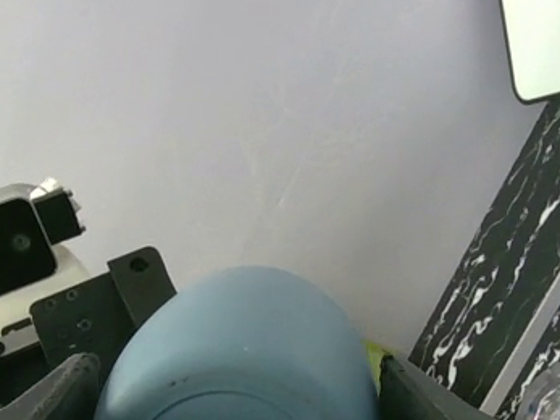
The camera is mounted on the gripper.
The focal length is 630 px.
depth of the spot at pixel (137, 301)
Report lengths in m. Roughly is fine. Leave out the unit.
0.25
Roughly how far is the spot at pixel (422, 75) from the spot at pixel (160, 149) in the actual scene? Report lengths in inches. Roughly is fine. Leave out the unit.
12
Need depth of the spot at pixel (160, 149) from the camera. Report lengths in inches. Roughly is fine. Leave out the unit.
28
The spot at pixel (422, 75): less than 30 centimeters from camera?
no
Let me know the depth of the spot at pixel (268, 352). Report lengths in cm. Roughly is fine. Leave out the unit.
11
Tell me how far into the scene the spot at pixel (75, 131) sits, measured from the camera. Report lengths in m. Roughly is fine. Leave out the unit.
0.70
